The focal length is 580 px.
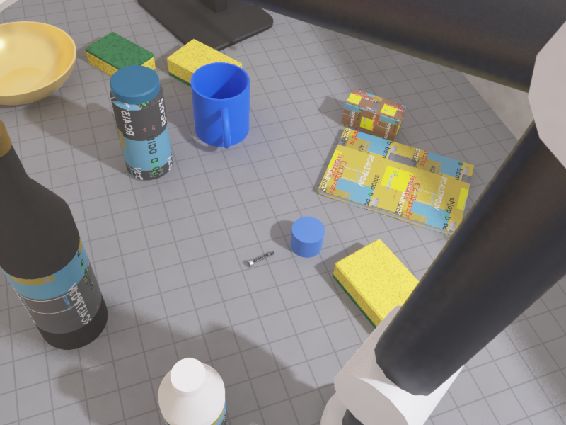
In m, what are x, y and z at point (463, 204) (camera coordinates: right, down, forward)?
(0.248, -0.011, 0.803)

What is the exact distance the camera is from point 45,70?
93.5 cm

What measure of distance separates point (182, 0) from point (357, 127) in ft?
1.42

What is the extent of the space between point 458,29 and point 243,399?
503mm

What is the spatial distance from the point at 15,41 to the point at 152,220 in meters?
0.42

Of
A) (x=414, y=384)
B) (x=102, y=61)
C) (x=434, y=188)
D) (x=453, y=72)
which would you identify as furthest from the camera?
(x=453, y=72)

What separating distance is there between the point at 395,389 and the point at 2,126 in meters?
0.35

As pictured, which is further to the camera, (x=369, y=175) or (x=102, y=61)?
(x=102, y=61)

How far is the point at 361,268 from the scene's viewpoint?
0.70m

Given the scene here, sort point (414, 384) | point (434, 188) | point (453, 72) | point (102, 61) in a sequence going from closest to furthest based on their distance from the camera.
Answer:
1. point (414, 384)
2. point (434, 188)
3. point (102, 61)
4. point (453, 72)

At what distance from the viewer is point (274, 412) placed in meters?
0.62

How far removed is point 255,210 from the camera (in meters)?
0.79

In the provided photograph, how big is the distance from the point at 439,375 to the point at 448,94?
0.66 m

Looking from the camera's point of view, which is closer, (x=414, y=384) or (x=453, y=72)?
(x=414, y=384)

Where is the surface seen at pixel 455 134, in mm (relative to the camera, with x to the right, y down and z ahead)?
(267, -120, 902)

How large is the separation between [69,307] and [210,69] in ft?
1.34

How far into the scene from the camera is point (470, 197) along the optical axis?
32.48 inches

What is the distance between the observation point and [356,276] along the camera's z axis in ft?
2.29

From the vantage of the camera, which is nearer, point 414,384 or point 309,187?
point 414,384

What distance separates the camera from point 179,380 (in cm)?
49.6

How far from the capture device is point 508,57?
213mm

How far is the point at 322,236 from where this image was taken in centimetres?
72.8

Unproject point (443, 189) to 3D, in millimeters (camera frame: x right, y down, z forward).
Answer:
(224, -32, 818)
